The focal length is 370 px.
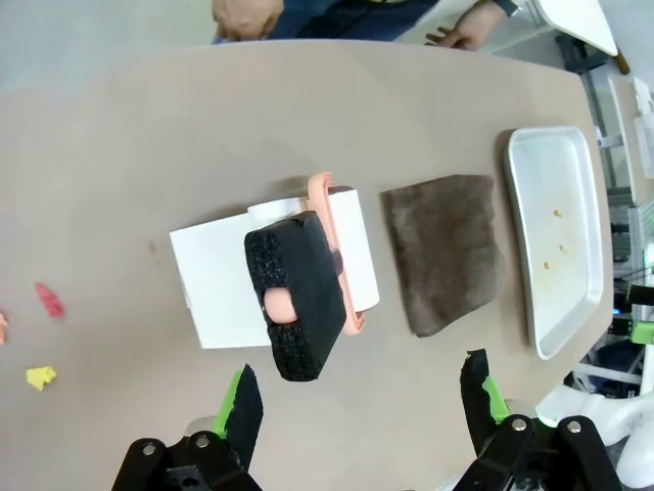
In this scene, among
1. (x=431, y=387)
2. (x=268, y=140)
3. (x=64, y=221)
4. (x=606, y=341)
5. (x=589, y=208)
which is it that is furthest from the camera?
(x=606, y=341)

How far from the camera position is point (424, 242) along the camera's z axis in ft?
1.30

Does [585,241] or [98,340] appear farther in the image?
[585,241]

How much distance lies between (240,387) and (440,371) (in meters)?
0.37

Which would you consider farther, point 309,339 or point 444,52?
point 444,52

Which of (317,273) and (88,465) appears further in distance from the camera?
(88,465)

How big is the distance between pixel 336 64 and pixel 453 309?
1.006 feet

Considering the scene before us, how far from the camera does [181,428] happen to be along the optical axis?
29.2 centimetres

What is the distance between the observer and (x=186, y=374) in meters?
0.30

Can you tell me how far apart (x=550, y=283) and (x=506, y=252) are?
146 millimetres

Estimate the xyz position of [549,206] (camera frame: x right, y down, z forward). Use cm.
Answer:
(37.2, -7.5, 54.6)

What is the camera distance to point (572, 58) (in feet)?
8.18

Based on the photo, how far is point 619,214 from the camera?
1926mm

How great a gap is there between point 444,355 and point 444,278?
100 millimetres

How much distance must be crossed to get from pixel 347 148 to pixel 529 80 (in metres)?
0.42

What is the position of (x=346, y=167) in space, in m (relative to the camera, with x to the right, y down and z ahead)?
(0.019, -0.084, 0.366)

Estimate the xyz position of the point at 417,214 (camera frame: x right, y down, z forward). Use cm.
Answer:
(9.7, -4.0, 39.3)

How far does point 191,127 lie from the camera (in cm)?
29.5

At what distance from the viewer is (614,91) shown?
1.23 m

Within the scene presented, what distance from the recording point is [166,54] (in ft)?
0.92

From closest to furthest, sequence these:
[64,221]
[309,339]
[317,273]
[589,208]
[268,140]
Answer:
[309,339]
[317,273]
[64,221]
[268,140]
[589,208]

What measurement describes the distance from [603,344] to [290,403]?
2.60 meters

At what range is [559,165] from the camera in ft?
1.86
